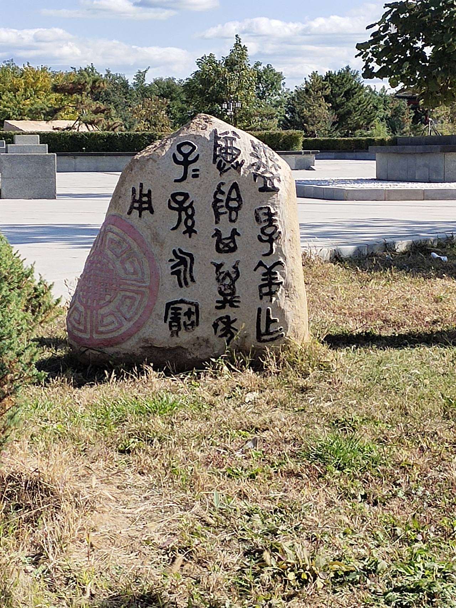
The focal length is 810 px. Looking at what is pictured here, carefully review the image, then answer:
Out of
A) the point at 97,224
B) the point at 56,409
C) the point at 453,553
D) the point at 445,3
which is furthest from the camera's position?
the point at 97,224

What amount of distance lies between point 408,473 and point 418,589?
80cm

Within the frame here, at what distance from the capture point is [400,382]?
4.31 m

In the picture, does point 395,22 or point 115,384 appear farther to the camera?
point 395,22

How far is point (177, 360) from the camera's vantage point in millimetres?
4547

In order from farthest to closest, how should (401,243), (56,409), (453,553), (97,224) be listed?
(97,224) → (401,243) → (56,409) → (453,553)

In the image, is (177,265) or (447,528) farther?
(177,265)

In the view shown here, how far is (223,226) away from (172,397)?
1.02 meters

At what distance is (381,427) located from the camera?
146 inches

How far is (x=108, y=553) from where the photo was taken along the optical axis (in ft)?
8.78

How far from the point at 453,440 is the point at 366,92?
61.9 metres

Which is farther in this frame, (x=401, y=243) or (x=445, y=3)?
(x=401, y=243)

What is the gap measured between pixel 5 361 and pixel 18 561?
0.67 m

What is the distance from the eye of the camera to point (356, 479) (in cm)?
322

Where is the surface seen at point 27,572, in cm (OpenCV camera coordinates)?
(-62, 84, 254)

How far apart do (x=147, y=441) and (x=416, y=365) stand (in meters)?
1.80

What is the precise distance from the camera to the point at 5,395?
282 cm

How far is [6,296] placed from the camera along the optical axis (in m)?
2.99

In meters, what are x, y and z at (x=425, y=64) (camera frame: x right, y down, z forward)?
(1.39, -1.68, 5.73)

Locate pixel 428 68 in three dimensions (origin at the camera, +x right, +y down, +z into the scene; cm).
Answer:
(139, -163, 564)

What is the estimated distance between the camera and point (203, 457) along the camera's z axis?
341cm

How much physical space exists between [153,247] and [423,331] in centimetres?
209

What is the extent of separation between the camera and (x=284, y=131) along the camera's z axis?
3412 cm
